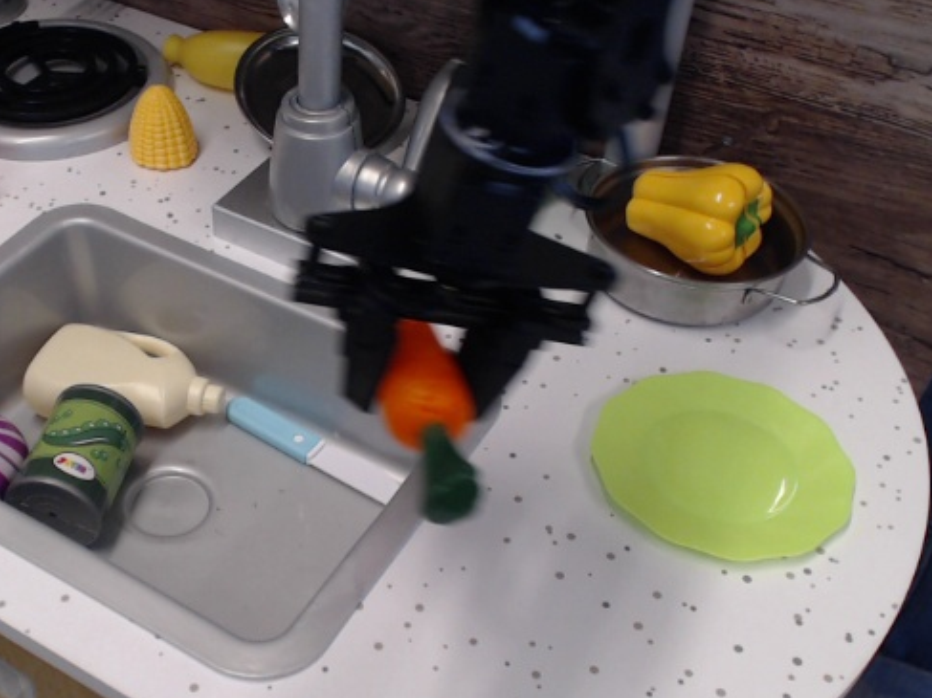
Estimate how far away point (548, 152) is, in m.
0.321
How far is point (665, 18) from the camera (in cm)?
29.3
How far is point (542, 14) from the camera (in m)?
0.307
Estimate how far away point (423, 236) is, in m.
0.359
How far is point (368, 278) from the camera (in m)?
0.363
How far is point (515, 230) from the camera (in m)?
0.343
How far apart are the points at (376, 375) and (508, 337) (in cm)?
4.5
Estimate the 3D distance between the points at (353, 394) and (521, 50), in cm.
13.2
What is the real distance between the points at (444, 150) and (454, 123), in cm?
2.3
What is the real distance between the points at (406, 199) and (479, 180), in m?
0.047
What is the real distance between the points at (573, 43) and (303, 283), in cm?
11.1
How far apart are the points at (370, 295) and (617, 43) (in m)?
0.109
